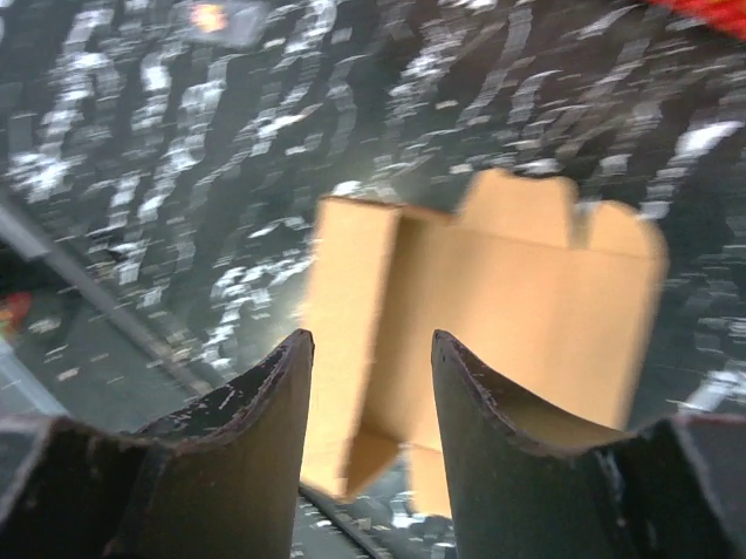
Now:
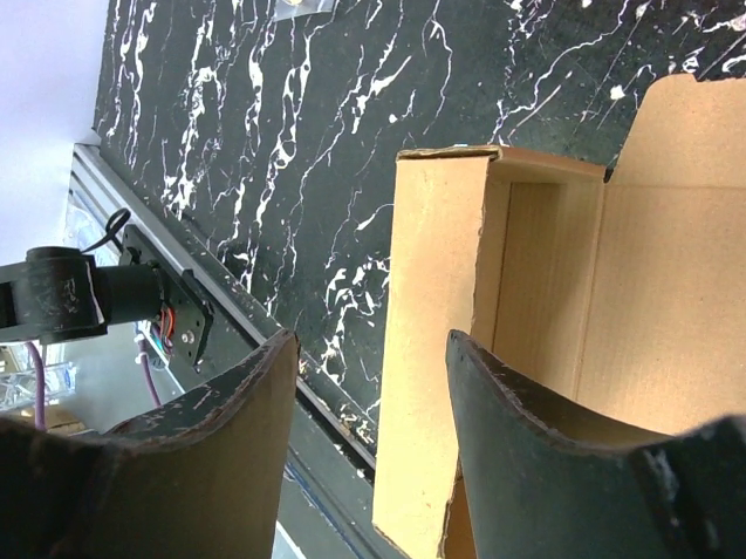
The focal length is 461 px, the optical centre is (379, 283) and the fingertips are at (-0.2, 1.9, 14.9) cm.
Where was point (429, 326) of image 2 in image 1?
[342, 318]
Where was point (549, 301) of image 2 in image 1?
[409, 299]
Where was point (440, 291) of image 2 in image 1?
[353, 294]
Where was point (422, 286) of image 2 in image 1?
[339, 290]
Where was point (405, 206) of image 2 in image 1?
[329, 233]
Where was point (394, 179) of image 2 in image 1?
[294, 198]
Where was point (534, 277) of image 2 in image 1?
[399, 282]
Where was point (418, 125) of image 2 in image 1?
[321, 160]
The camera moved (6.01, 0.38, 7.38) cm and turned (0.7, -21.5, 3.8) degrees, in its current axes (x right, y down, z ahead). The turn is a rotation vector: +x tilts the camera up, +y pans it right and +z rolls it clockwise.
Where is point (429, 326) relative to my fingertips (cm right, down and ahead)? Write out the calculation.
In image 1: (342, 318)
Lens distortion: small
With the camera's turn undone = (342, 318) rotated by (-0.7, 21.5, -3.8) degrees = (522, 322)
Parallax in x = 522 - 429 = 93 px
Pixels from centre = 522 - 379 = 143 px
Depth = (focal length * move right - pixels from centre * move ahead) / parallax = (461 * 6.01 - 143 * 7.38) / 93 = (2770.61 - 1055.34) / 93 = 1715.27 / 93 = 18.4 cm
Right of the camera = (x - centre x) * depth / focal length = (429 - 379) * 18.4 / 461 = 2.0 cm
Down from the camera = (y - centre y) * depth / focal length = (326 - 283) * 18.4 / 461 = 1.7 cm
Offset = (right, down, depth) - fingertips = (2.0, 1.7, 18.4) - (-0.2, 1.9, 14.9) = (2.2, -0.2, 3.5) cm
Would closing now pinch that exact spot? no
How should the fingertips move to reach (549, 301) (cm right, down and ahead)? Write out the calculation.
In image 1: (409, 299)
Lens distortion: small
With the camera's turn undone = (409, 299) rotated by (-0.7, 21.5, -3.8) degrees = (597, 298)
Parallax in x = 597 - 549 = 48 px
Pixels from centre = 597 - 379 = 218 px
Depth = (focal length * move right - pixels from centre * move ahead) / parallax = (461 * 6.01 - 218 * 7.38) / 48 = (2770.61 - 1608.84) / 48 = 1161.77 / 48 = 24.2 cm
Right of the camera = (x - centre x) * depth / focal length = (549 - 379) * 24.2 / 461 = 8.9 cm
Down from the camera = (y - centre y) * depth / focal length = (301 - 283) * 24.2 / 461 = 0.9 cm
Offset = (right, down, depth) - fingertips = (8.9, 0.9, 24.2) - (-0.2, 1.9, 14.9) = (9.1, -1.0, 9.3) cm
Would closing now pinch that exact spot? no
